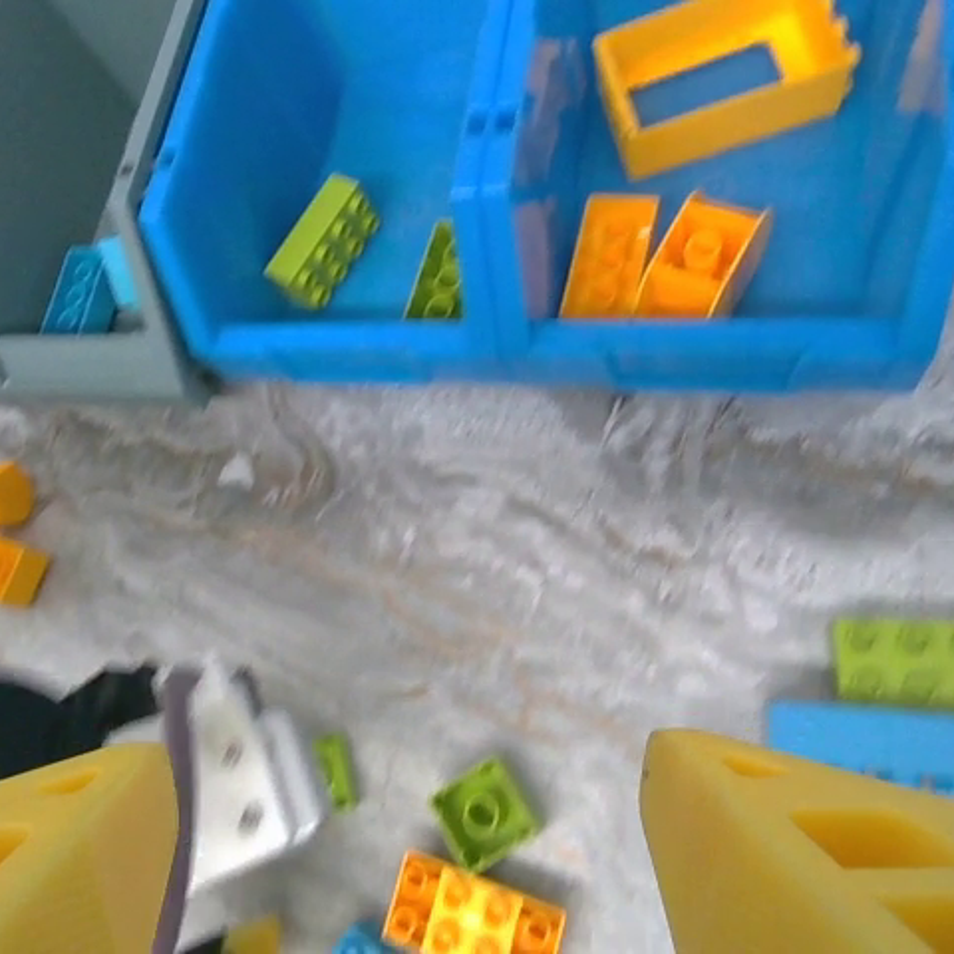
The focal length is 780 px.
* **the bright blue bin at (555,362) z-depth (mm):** 312
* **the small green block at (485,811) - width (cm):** 3.5
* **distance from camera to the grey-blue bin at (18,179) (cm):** 44.5
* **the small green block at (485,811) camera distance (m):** 0.295
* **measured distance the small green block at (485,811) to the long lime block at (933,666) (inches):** 6.5
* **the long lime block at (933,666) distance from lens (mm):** 261
